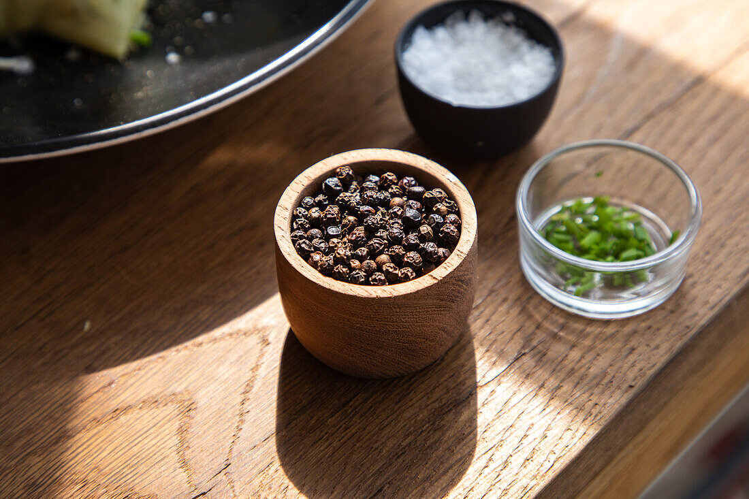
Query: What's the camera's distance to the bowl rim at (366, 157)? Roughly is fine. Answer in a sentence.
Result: The bowl rim at (366, 157) is at a depth of 347mm.
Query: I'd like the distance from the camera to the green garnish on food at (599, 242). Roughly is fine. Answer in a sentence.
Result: The green garnish on food at (599, 242) sits 376mm from the camera.
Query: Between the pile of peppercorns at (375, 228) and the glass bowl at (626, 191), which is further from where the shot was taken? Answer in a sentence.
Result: Between the glass bowl at (626, 191) and the pile of peppercorns at (375, 228), the greater distance from the camera belongs to the glass bowl.
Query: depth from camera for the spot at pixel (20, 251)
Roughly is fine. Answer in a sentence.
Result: Looking through the camera, the spot at pixel (20, 251) is about 388mm away.
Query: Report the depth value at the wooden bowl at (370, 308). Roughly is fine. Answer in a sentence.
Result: The estimated depth of the wooden bowl at (370, 308) from the camera is 311mm.
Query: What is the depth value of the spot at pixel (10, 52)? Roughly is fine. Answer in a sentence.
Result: The spot at pixel (10, 52) has a depth from the camera of 433mm.
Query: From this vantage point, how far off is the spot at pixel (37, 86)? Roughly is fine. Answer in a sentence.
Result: The camera is separated from the spot at pixel (37, 86) by 415mm.
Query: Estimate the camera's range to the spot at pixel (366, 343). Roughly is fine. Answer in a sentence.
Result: The spot at pixel (366, 343) lies at roughly 323mm from the camera.
